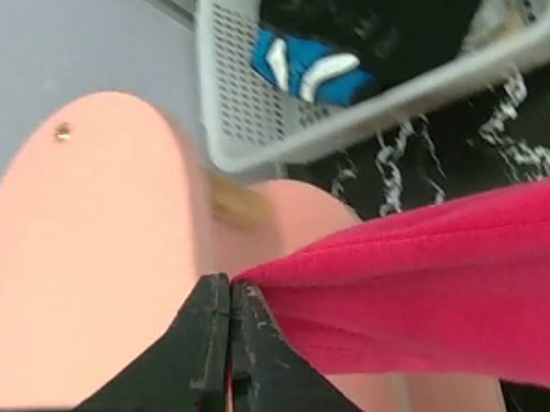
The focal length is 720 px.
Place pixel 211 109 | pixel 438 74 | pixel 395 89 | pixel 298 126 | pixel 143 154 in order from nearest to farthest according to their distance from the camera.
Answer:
1. pixel 143 154
2. pixel 438 74
3. pixel 395 89
4. pixel 211 109
5. pixel 298 126

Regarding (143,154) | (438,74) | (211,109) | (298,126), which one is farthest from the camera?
(298,126)

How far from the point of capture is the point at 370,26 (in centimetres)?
65.3

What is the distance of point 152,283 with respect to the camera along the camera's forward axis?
0.318m

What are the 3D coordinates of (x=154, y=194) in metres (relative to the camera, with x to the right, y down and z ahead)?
(-0.057, -0.005, 0.334)

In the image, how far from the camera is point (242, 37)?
77.1cm

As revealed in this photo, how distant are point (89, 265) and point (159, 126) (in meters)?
0.076

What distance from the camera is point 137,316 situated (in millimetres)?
319

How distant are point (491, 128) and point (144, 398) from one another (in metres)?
0.602

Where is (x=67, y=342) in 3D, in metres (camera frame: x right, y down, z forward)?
(-0.100, 0.066, 0.342)

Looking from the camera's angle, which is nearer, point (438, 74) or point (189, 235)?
point (189, 235)

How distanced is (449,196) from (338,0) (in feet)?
0.675

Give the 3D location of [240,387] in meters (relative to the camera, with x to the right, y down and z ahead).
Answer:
(-0.004, 0.022, 0.088)

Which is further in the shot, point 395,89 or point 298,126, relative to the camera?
point 298,126

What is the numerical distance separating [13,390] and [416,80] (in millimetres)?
377

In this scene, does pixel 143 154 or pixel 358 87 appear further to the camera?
pixel 358 87

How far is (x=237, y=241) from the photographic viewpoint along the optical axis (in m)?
0.520

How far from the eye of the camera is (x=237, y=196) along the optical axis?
1.614ft

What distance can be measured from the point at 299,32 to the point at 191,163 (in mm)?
391

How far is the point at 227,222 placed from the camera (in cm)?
50.0

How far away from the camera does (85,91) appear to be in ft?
2.034

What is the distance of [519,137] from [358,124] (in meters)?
0.138

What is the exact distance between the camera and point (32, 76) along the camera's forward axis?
0.572 meters
